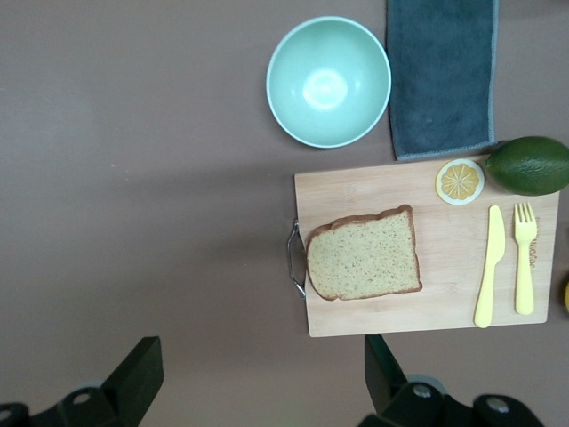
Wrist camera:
Does dragging the cutting board at (x=451, y=233) leftward take it away from the middle of the image? Answer in JSON.
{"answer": "no"}
Which half of the picture would contain the cutting board at (x=451, y=233), right or left, after a flip that keeps the top and bottom edges where they are? Answer in JSON.
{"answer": "left"}
